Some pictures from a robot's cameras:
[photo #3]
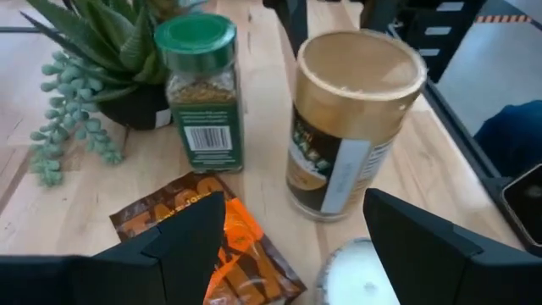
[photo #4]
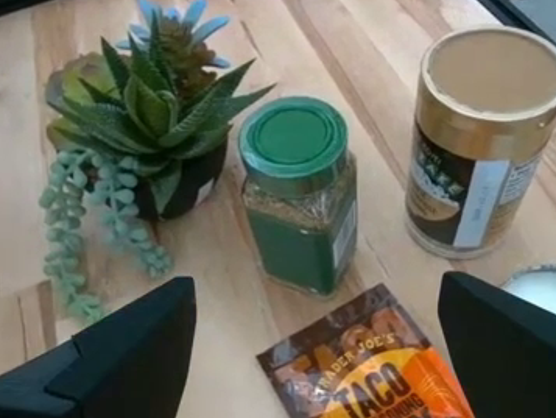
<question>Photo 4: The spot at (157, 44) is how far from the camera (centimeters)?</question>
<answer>Roughly 25.3 cm from the viewpoint.</answer>
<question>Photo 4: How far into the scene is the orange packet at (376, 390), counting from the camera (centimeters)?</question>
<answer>It's roughly 24.3 cm from the lens.</answer>
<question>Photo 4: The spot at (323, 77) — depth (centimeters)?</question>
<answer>Roughly 38.0 cm from the viewpoint.</answer>
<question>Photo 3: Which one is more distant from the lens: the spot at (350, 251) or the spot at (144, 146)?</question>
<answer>The spot at (144, 146) is more distant.</answer>
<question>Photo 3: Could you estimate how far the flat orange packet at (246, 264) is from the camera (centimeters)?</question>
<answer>Roughly 15.1 cm.</answer>
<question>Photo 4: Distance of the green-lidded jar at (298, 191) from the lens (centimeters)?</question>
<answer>It's about 20.6 cm away.</answer>
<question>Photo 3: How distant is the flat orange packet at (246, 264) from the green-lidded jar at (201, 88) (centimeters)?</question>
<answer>Around 10.1 cm.</answer>
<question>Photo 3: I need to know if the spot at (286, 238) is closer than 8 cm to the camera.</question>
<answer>No</answer>
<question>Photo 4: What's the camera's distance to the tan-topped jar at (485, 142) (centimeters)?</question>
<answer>Its depth is about 20.1 cm.</answer>
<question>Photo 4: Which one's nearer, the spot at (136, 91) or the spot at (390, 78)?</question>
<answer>Pretty sure it's the spot at (136, 91).</answer>
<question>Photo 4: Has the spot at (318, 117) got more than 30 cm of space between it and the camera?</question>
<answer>No</answer>
